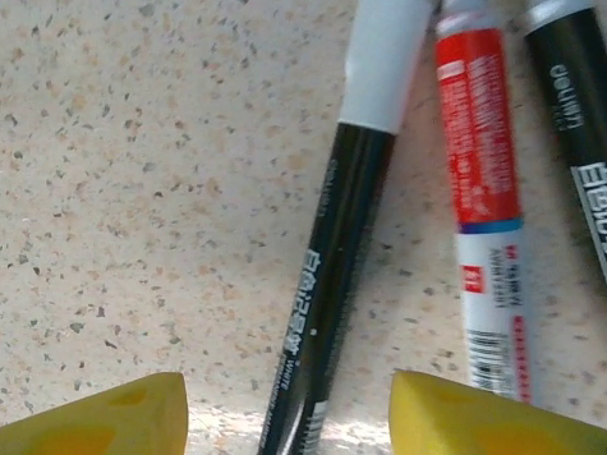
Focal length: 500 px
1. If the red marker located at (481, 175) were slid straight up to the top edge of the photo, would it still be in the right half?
yes
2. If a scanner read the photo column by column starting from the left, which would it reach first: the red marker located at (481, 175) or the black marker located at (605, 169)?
the red marker
